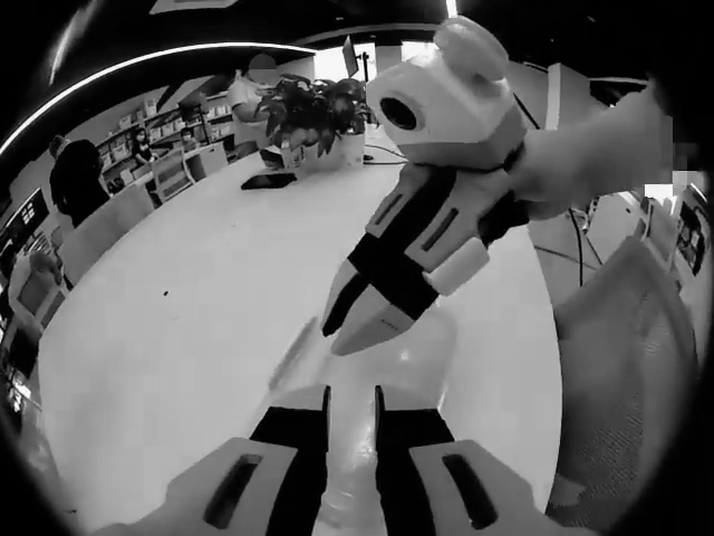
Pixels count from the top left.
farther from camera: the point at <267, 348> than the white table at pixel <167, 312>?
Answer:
no
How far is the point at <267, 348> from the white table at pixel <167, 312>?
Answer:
7.7 in
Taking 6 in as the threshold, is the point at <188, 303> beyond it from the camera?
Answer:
yes
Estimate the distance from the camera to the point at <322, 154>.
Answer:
23.5 in
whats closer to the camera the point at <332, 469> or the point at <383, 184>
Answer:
the point at <332, 469>
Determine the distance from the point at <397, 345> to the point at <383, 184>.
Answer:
17.1 in
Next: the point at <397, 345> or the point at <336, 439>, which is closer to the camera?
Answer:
the point at <336, 439>
